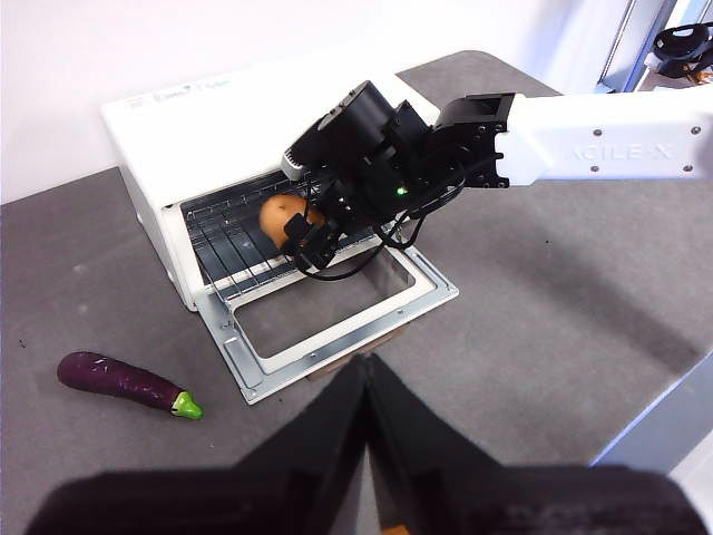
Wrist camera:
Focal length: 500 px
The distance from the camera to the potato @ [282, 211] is 21.3 inches.
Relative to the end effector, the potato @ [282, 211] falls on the left.
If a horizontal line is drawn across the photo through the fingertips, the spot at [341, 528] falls below it.
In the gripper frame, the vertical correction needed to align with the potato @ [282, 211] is 2.4 inches down.
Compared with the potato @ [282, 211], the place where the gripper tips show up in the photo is lower.
